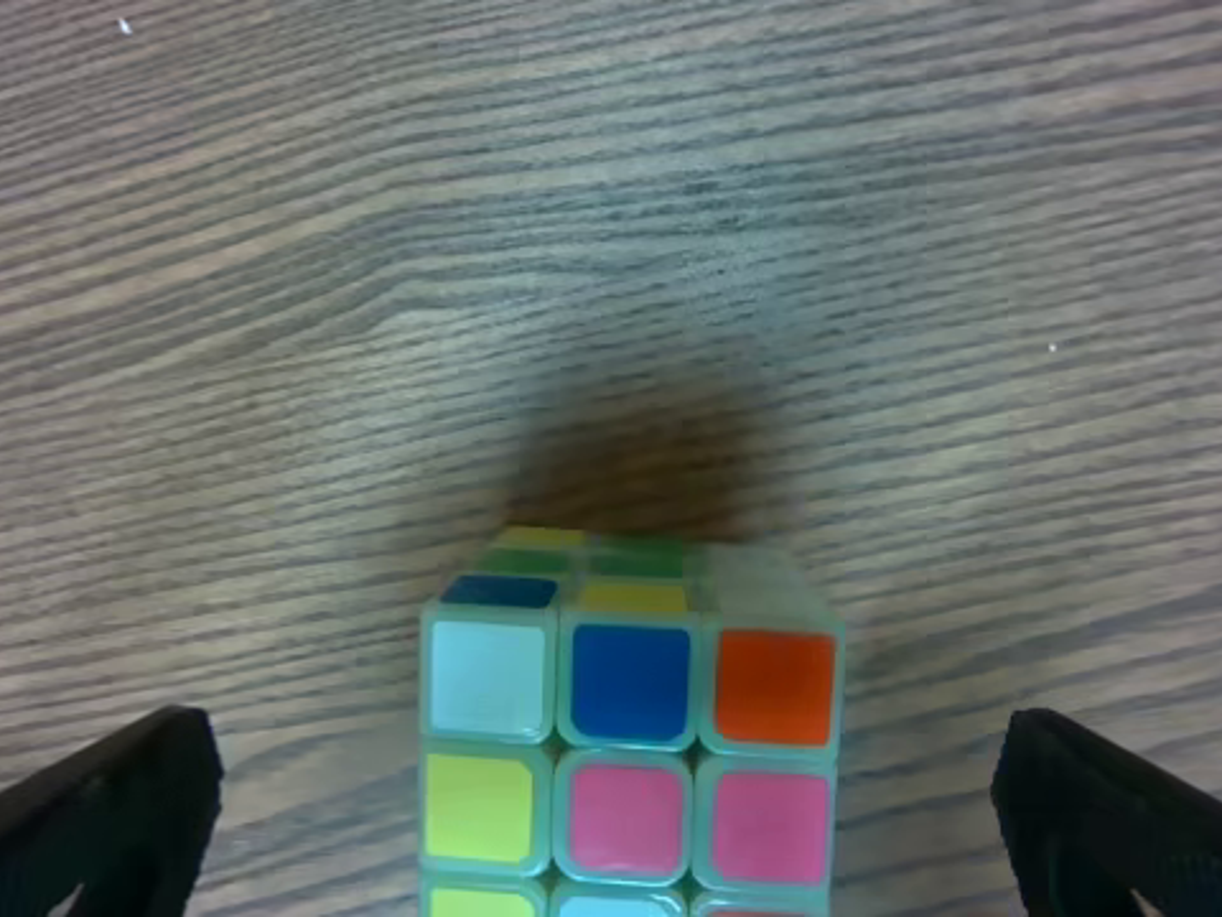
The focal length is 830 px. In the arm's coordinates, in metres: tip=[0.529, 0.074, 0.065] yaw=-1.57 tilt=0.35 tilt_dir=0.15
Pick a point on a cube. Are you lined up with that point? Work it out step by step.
Cube: at (484, 780)
Spot straight below the gripper: (598, 711)
Offset right in the picture ≈ -0.015 m
Offset up in the picture ≈ -0.010 m
Picture right, in the arm's axes = (cos(yaw), sin(yaw)) = (cos(-1.57), sin(-1.57)) = (0.001, -1.000)
Picture up, in the arm's axes = (-sin(yaw), cos(yaw)) = (1.000, 0.001)
Move = offset right × picture right + offset up × picture up = -0.015 × (0.001, -1.000) + (-0.010) × (1.000, 0.001) = (-0.010, 0.015) m
New position = tip + move = (0.529, 0.074) + (-0.010, 0.015) = (0.519, 0.089) m
Length of the move = √((-0.010)² + 0.015²) = 0.018 m
Lined up (within 0.02 m)? 0.018 < 0.02, so yes
